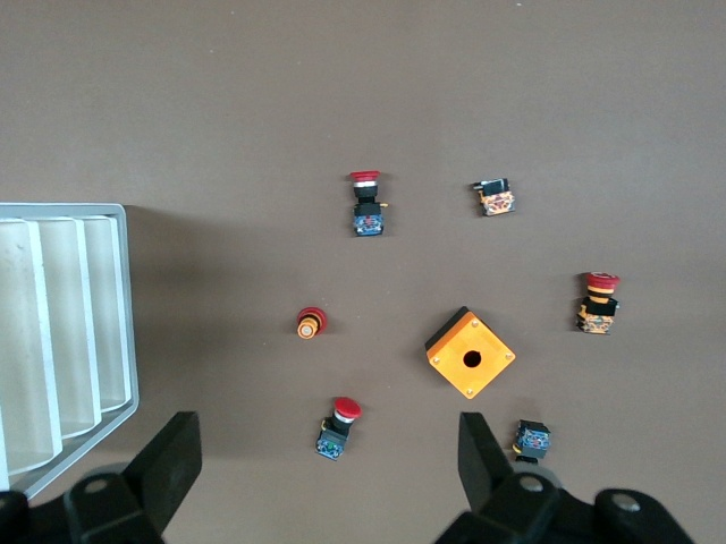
14 in: is the red push button @ (x=337, y=425) farther than that from the camera? yes
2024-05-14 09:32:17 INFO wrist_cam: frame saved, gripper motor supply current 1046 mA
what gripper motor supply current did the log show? The log shows a gripper motor supply current of 1046 mA.
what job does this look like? sorting or picking up push-button switch parts
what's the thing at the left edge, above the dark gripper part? It's a light plastic tray with divided compartments.
depth from camera for the spot at pixel (x=462, y=228)
Measure in inches. A rough figure will do. Just the number. 22
How far does the spot at pixel (x=159, y=385) lie from the point of view of this shot? Measure in inches. A rough figure will do. Just the number. 24
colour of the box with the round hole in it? yellow-orange, with a black base
I'm wondering how far the spot at pixel (x=339, y=138) is from the red push button @ (x=337, y=425). Measure in inches. A rough figure will do. Just the number. 15
